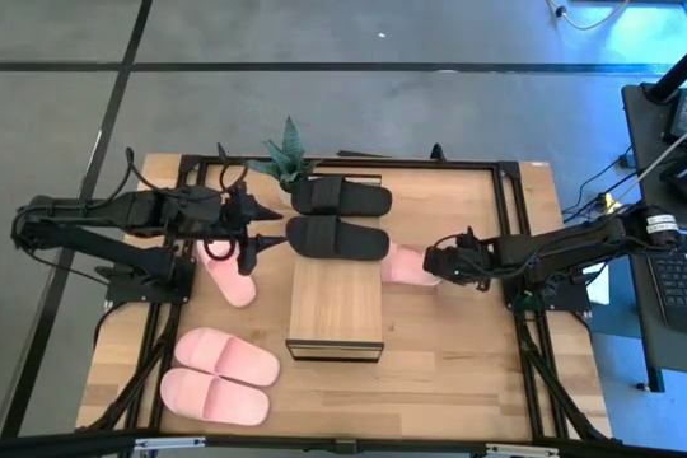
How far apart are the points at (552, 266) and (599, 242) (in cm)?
17.4
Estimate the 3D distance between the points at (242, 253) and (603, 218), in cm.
64.1
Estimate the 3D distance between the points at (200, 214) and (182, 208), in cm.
2.8
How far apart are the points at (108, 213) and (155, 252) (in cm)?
25.1
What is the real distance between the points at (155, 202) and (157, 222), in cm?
3.3
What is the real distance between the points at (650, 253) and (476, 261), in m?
0.298
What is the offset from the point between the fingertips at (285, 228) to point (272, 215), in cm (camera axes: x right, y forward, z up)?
-2.5, -0.4, 2.5
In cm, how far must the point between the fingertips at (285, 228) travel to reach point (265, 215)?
4.7
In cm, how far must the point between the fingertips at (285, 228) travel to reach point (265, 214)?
4.8
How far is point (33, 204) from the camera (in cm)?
68.3
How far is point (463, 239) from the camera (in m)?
0.955
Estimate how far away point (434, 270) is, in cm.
95.2
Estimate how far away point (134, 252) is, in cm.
88.3
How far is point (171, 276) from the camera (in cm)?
93.6
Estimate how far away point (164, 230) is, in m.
0.653
